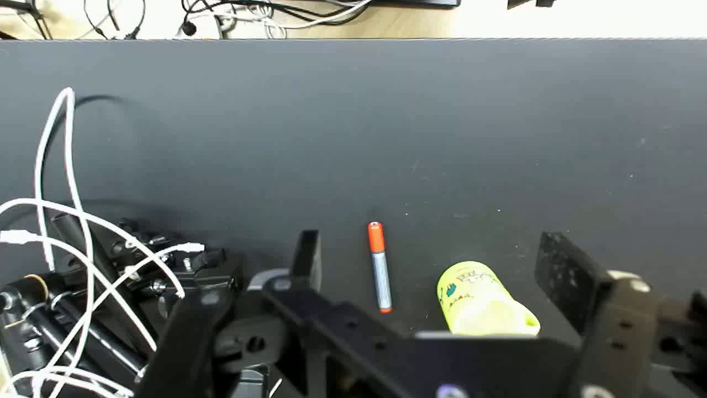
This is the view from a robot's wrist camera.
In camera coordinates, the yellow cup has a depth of 46.6 centimeters.
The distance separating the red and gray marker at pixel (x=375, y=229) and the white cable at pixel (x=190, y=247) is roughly 23.6 centimeters.
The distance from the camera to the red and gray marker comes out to 52.0 centimeters.
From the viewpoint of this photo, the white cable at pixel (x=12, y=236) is 49.2 centimeters away.
